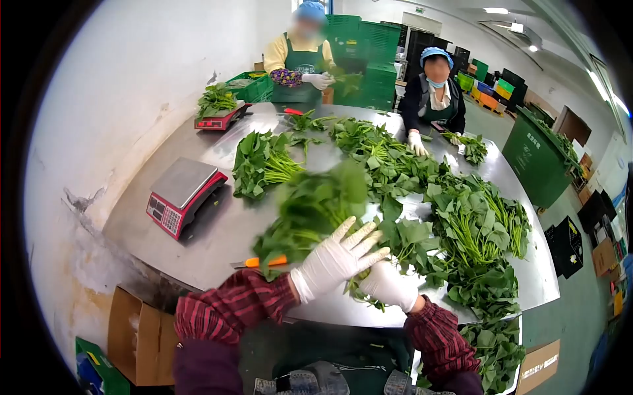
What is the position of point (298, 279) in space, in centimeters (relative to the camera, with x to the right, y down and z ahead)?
(-5.6, 11.0, 29.6)

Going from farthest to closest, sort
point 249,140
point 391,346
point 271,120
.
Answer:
point 271,120, point 249,140, point 391,346

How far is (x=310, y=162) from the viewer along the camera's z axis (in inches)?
34.72

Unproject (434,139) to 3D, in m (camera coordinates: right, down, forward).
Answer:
(0.661, -0.456, 1.171)

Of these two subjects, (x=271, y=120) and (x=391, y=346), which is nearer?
(x=391, y=346)

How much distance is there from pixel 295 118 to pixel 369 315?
0.992m

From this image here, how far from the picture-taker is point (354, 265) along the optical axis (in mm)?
308

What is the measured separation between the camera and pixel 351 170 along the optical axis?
34.2cm

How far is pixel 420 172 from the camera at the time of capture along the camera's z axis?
794 mm

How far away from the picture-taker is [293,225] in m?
0.343

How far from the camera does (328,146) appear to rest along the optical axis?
0.942m

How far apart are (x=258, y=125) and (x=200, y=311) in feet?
3.912

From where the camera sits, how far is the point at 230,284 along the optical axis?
0.328m

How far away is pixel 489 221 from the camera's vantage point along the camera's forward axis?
1.967ft

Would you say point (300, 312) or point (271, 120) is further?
point (271, 120)

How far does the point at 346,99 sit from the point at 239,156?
7.580 ft

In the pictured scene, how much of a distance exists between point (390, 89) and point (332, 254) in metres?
2.817

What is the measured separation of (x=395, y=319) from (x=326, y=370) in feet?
0.934

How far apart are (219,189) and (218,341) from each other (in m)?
0.644

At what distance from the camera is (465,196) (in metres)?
0.644

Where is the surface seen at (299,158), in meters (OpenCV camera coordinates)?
(-0.174, -0.246, 0.976)

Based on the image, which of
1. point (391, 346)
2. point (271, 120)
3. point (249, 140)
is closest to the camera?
point (391, 346)
